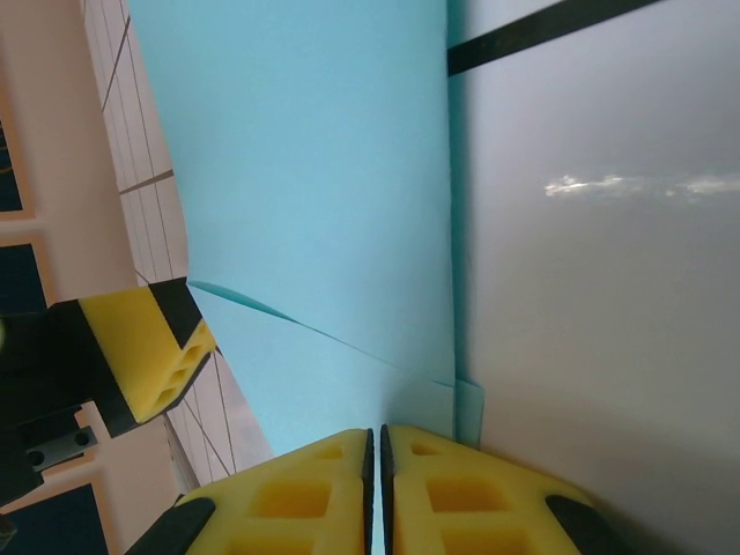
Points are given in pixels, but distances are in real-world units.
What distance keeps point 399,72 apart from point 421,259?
0.031 meters

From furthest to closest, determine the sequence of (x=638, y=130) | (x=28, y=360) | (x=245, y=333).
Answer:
(x=28, y=360) → (x=245, y=333) → (x=638, y=130)

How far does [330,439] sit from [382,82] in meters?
0.063

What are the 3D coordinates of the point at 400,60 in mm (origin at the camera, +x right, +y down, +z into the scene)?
(5, -36, 73)

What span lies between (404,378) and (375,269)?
2.2 centimetres

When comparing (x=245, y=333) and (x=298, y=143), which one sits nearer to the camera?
(x=298, y=143)

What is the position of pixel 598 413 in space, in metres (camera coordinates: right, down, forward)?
(0.031, 0.018, 0.062)

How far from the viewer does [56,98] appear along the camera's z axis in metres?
0.571

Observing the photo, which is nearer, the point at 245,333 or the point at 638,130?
the point at 638,130

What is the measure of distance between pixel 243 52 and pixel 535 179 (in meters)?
0.074

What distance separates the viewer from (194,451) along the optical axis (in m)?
0.448

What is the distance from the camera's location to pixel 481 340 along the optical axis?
0.256 feet

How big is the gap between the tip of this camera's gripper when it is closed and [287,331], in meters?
0.040

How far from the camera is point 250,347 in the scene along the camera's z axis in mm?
133

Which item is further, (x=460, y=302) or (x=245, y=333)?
(x=245, y=333)

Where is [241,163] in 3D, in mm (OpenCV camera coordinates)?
(-32, -30, 114)

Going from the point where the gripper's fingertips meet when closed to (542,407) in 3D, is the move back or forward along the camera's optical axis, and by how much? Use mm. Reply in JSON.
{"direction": "back", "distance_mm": 23}

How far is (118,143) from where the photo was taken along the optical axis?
0.482 meters

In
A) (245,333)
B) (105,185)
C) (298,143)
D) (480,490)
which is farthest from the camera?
(105,185)

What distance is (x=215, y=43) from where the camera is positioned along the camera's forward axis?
109 mm

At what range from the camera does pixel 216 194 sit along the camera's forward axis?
12.6cm

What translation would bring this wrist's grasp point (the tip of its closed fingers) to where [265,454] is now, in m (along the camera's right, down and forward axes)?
(-0.052, 0.048, 0.124)

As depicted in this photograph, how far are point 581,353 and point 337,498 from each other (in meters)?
0.039

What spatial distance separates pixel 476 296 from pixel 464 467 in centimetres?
2.7

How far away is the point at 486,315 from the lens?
76mm

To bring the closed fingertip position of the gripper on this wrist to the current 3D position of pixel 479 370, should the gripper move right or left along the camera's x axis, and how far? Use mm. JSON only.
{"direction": "right", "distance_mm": 17}

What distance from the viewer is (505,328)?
0.239ft
